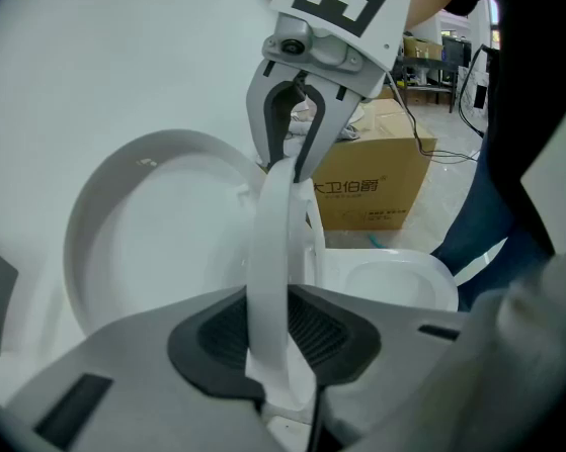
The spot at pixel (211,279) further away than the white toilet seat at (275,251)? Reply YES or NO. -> YES
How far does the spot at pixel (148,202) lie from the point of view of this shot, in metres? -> Roughly 0.130 metres from the viewpoint.
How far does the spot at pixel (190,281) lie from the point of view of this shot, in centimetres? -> 16.9 centimetres from the camera.
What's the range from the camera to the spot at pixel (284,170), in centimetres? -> I'd say 12.8 centimetres.
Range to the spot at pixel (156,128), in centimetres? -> I'd estimate 24.3 centimetres.
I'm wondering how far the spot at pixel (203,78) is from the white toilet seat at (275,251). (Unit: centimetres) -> Looks like 62.3 centimetres.
